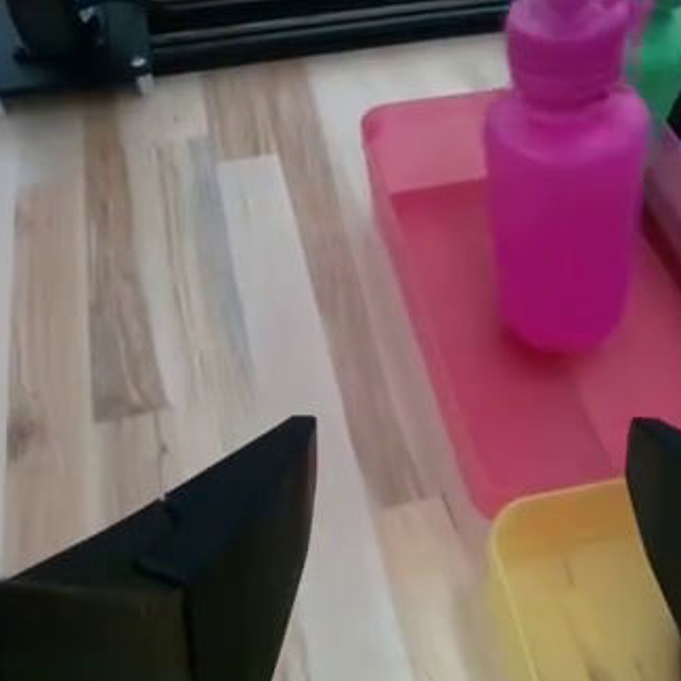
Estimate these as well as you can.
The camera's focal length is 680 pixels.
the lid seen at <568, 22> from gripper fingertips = 22 centimetres
